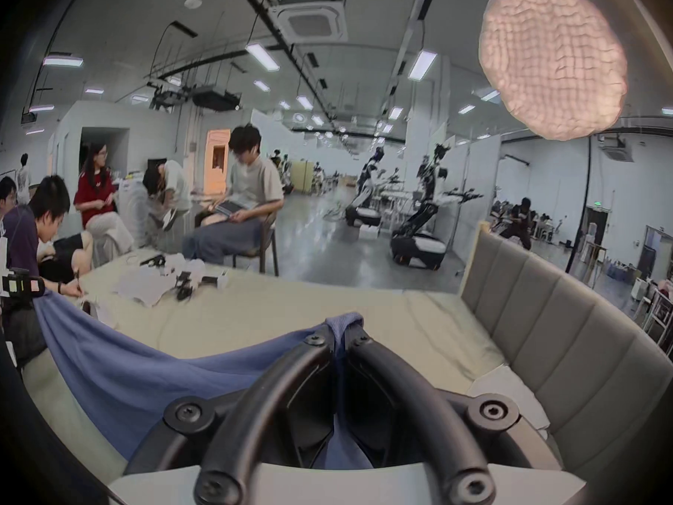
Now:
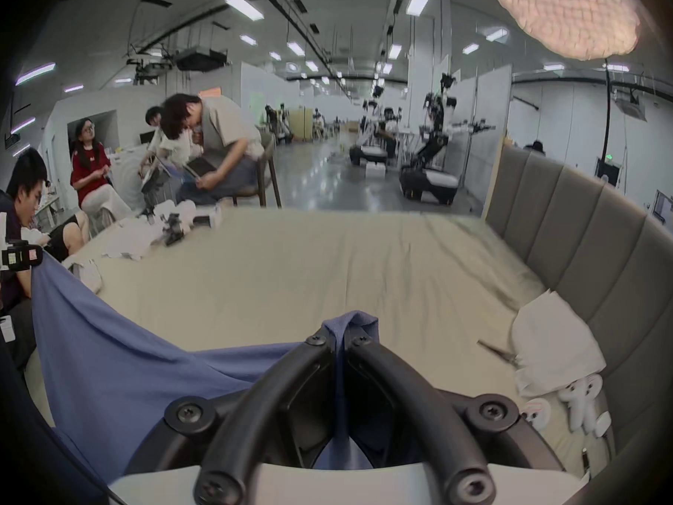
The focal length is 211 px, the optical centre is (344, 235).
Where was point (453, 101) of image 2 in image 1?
[444, 172]
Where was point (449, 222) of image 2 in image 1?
[427, 300]
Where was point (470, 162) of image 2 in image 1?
[458, 227]
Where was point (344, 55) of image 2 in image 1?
[348, 112]
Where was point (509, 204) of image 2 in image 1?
[481, 285]
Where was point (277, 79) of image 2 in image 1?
[284, 129]
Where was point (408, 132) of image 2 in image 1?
[402, 196]
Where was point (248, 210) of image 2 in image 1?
[251, 276]
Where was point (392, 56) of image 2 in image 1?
[392, 117]
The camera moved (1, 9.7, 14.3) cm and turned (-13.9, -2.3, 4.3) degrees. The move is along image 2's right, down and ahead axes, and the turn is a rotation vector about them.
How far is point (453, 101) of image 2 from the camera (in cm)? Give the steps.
In image 1: (444, 172)
Lens distortion: too large to triangulate
Depth by eye ≈ 170.1 cm
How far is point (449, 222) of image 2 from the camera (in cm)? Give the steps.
In image 1: (427, 300)
Lens distortion: too large to triangulate
Depth by eye ≈ 79.1 cm
